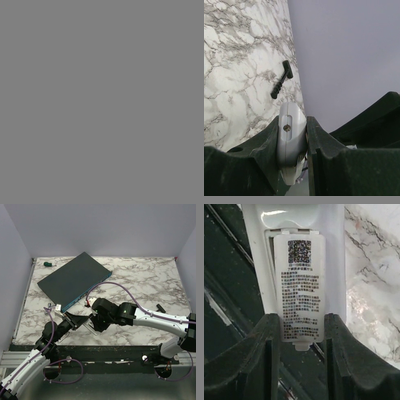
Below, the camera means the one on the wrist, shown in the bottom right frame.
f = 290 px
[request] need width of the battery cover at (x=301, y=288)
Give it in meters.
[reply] 0.023
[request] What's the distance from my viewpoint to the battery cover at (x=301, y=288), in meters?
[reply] 0.139
